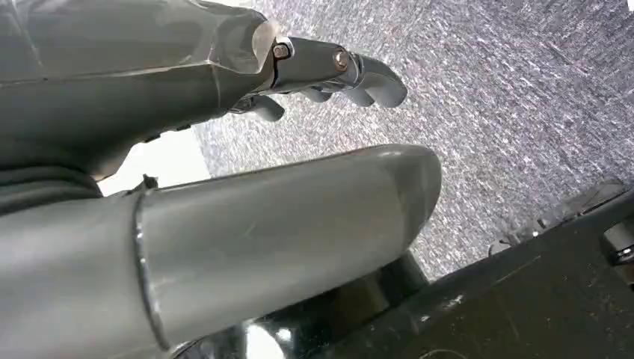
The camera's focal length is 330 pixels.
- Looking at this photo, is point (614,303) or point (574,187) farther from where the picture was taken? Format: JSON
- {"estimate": "point (574,187)"}
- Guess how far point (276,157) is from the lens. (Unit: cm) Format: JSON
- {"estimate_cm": 98.0}
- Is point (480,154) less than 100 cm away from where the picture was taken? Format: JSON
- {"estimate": true}
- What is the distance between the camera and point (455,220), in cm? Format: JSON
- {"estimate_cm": 59.8}
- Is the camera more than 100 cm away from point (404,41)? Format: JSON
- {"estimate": false}
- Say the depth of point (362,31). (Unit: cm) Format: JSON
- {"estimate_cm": 70.8}
